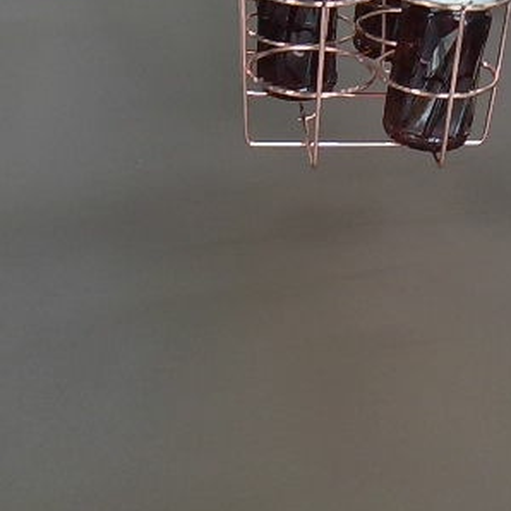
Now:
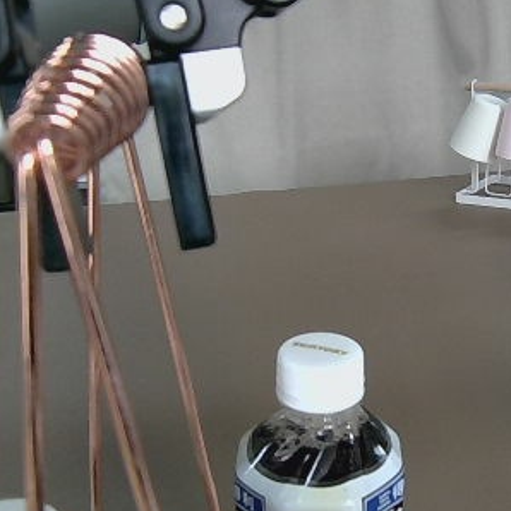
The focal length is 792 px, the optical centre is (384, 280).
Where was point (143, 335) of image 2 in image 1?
[138, 118]
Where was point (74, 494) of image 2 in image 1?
[87, 259]
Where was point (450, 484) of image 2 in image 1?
[398, 250]
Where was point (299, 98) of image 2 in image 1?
out of view
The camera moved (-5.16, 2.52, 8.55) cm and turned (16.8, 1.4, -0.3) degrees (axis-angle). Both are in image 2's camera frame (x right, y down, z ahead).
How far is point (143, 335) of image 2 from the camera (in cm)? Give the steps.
In image 1: (138, 118)
Lens distortion: small
Without the rotation = (138, 118) rotated by (-16.8, -1.4, 0.3) degrees = (121, 351)
Disparity in x = 121 - 143 = -22 px
Pixels from centre = 121 - 384 = -263 px
Depth = (focal length × move right - pixels from centre × move ahead) / disparity = (792 × (-5.16) - (-263) × 8.55) / (-22) = (-4086.72 - (-2248.65)) / (-22) = -1838.07 / (-22) = 83.5 cm
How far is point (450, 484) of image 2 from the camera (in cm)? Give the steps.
In image 1: (398, 250)
Lens distortion: small
Without the rotation = (398, 250) rotated by (-16.8, -1.4, 0.3) degrees = (378, 487)
Disparity in x = 378 - 450 = -72 px
Pixels from centre = 378 - 384 = -6 px
Depth = (focal length × move right - pixels from centre × move ahead) / disparity = (792 × (-5.16) - (-6) × 8.55) / (-72) = (-4086.72 - (-51.3)) / (-72) = -4035.42 / (-72) = 56.0 cm
